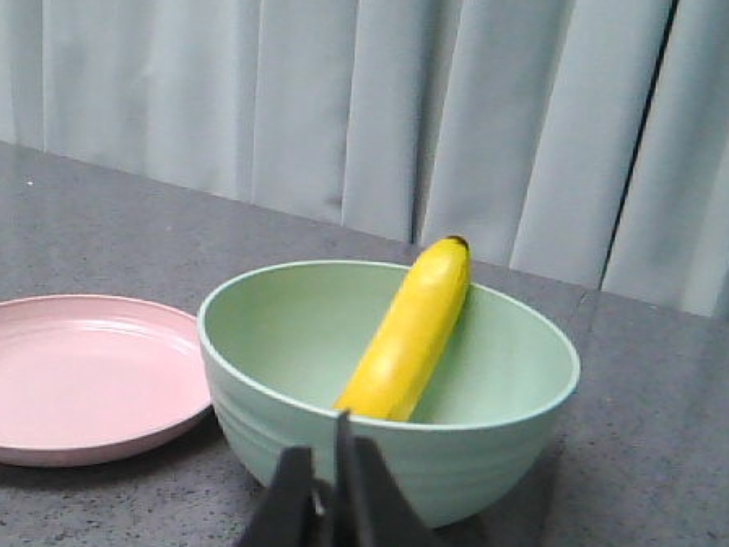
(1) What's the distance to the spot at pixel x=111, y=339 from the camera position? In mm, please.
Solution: 565
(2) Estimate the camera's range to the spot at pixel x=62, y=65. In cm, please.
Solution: 99.0
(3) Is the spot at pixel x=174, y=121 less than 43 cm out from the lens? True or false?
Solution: False
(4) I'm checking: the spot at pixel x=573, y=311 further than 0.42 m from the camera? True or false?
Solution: True
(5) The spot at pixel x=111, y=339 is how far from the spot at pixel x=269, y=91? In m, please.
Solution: 0.412
